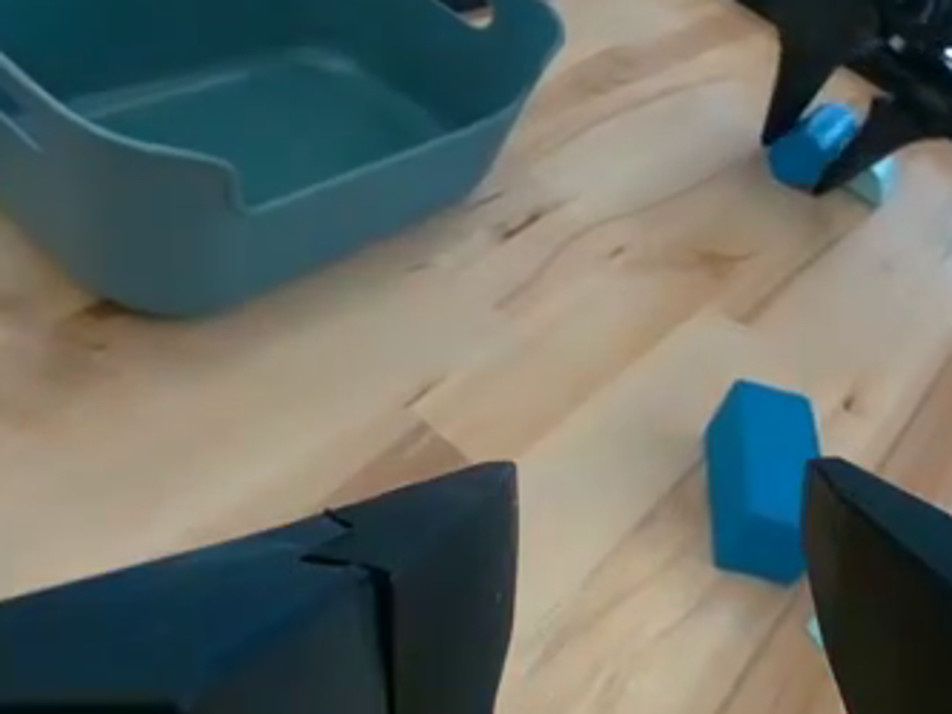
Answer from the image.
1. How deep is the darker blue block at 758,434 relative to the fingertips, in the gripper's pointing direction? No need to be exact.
Approx. 7 inches.
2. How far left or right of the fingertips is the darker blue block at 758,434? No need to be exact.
2 inches to the right.
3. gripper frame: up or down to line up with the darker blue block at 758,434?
Down.
